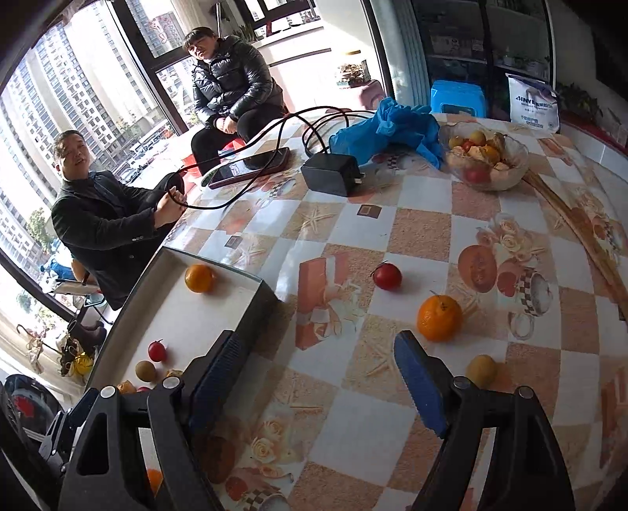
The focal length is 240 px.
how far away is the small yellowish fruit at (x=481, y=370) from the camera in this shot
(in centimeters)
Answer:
12.6 cm.
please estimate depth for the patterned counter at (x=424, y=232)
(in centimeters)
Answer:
Close to 22.7 cm.
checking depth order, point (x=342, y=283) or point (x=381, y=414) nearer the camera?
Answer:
Point (x=381, y=414) is closest.
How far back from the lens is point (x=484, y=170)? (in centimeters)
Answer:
About 20.9 cm from the camera.
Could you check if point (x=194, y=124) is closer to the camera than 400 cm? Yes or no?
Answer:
Yes.
